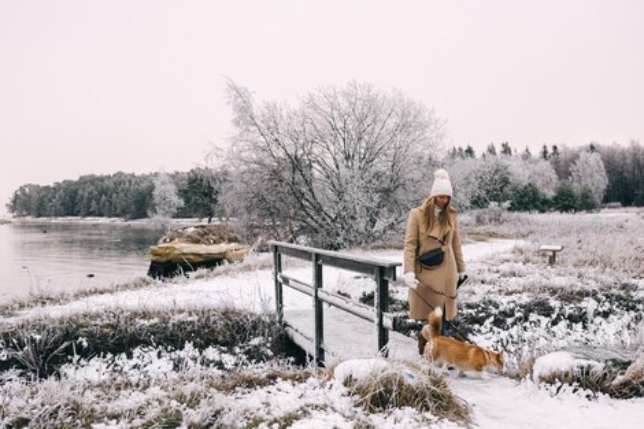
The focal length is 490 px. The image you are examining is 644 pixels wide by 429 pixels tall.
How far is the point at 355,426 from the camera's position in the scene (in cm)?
342

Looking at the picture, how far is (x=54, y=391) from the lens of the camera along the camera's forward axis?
376cm

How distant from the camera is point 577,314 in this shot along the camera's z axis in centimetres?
848

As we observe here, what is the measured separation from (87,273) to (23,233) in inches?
1927

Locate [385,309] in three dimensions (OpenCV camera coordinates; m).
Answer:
(0.64, 0.96, 4.92)

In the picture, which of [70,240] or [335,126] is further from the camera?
[70,240]

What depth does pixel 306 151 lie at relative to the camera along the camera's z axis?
20789mm

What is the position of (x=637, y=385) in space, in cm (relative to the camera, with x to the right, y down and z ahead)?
(262, 143, 414)

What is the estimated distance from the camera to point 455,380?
4745 mm

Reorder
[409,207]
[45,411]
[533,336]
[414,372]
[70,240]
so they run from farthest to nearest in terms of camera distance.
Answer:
[70,240], [409,207], [533,336], [414,372], [45,411]

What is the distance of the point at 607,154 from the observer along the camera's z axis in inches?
3261

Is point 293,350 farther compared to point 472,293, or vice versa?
point 472,293

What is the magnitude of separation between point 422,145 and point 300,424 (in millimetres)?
19317

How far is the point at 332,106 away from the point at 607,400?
18.6 meters

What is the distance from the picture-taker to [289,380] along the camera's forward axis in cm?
449

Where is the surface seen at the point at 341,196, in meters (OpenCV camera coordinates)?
(0.83, -0.76, 20.96)

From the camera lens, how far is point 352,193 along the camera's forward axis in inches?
796

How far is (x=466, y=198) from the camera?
929 inches

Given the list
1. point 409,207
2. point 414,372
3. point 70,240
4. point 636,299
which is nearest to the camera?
point 414,372

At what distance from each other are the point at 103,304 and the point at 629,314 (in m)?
9.21

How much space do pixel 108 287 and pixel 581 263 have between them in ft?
39.7

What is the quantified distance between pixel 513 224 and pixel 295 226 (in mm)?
17615

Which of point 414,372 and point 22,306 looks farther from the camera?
point 22,306
